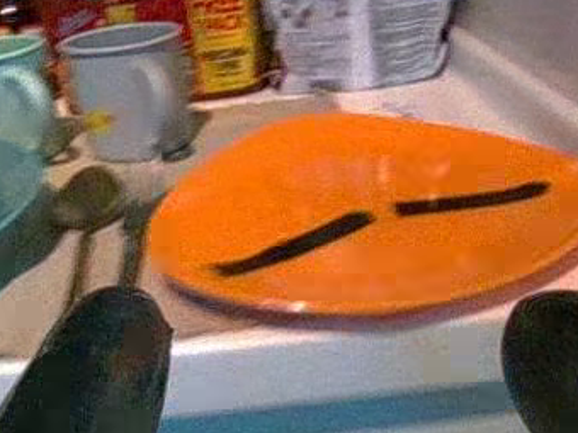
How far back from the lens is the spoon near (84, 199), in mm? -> 390 mm.
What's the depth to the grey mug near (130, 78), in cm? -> 43.5 cm.
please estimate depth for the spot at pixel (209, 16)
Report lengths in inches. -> 21.7 in.
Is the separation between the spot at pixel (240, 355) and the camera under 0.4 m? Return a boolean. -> True
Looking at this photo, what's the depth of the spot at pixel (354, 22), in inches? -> 21.3 in.
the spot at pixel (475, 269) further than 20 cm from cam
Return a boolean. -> True
